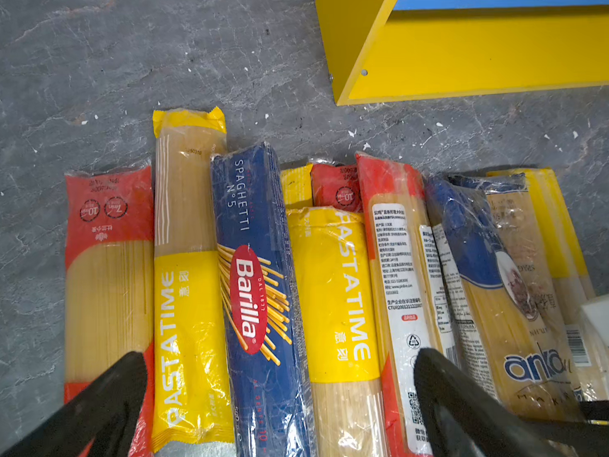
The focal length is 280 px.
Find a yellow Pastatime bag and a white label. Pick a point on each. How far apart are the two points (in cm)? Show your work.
Yellow Pastatime bag: at (192, 382), depth ≈ 25.3 cm
White label: at (394, 244), depth ≈ 25.8 cm
Gap in the image plane ≈ 21.9 cm
Depth gap = 25.8 − 25.3 = 0.5 cm
Total distance = √(gap in the image plane² + depth gap²) = √(21.9² + 0.5²) = 21.9 cm
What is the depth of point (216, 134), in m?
0.309
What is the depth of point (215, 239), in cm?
27.7
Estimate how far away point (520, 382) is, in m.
0.222
